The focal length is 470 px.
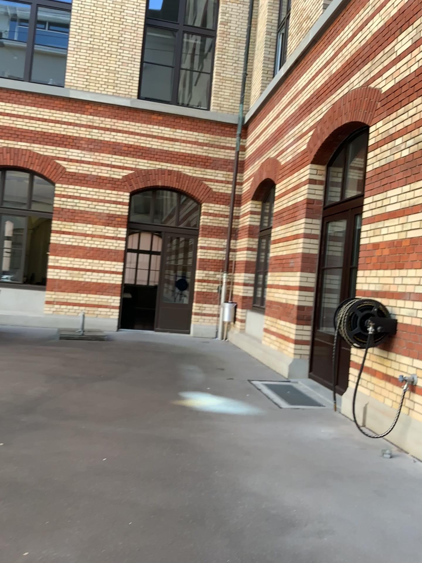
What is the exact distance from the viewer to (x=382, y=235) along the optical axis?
4648 mm

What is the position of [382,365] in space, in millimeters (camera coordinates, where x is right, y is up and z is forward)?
(1641, -819, 4531)

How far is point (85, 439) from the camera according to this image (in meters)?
3.74

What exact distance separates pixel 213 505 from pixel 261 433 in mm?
1446

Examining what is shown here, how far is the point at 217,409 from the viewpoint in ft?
16.0

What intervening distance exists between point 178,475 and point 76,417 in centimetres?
144

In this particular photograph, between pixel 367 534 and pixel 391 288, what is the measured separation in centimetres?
248

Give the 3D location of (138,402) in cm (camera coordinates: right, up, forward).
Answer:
(-76, -127, 486)

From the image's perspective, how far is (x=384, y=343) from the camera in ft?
14.9

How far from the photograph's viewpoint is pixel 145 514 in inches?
104

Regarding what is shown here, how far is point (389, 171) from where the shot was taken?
15.2 ft

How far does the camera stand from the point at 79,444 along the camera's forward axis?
364cm

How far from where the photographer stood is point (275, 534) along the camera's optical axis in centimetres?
255

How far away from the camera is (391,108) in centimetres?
473

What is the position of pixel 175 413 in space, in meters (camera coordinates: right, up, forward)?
(-0.35, -1.31, 4.61)

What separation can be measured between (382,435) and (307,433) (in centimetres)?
67

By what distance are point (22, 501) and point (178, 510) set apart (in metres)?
0.90
